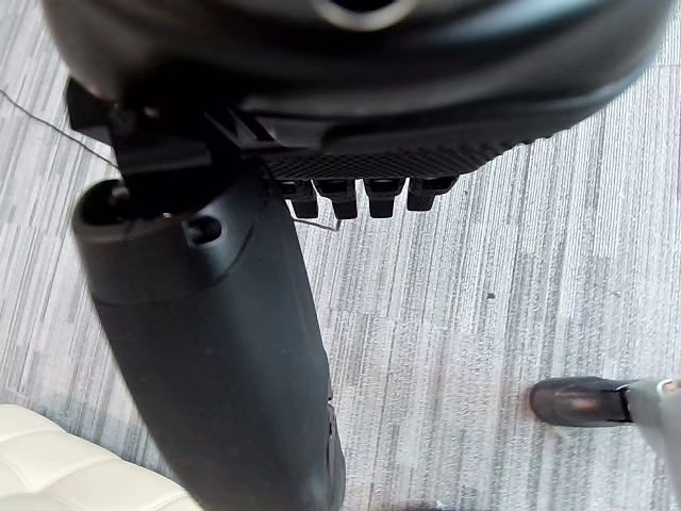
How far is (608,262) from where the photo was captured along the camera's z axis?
504 millimetres

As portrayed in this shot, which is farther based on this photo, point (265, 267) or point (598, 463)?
point (598, 463)

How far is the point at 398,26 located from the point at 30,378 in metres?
1.325

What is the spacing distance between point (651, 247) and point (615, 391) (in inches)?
8.89

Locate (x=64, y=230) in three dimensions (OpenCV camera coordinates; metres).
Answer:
(-0.880, -0.096, 0.993)

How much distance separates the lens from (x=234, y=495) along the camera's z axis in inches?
2.73

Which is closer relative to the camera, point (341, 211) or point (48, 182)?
point (341, 211)

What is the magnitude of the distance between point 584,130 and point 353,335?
21.20 inches

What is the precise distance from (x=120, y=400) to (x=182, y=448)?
0.901 meters

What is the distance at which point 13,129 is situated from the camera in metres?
1.286

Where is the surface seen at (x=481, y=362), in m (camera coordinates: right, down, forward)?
(0.223, 0.168, 0.534)

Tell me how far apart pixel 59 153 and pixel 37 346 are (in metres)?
0.654

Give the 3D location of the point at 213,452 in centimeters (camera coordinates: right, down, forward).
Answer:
(-2.7, 3.8, 6.4)

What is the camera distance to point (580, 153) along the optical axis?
542mm

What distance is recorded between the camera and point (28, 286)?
39.82 inches

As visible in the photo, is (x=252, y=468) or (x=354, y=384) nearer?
(x=252, y=468)

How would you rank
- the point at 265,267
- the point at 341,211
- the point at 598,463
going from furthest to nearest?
the point at 598,463 → the point at 341,211 → the point at 265,267

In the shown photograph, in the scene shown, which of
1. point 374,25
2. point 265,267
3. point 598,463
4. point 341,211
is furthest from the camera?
point 598,463

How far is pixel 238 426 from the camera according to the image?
63 millimetres

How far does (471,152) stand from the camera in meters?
0.065

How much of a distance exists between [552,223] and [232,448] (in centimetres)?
60.8

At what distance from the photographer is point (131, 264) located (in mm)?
49

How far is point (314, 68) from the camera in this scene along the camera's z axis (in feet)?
0.145
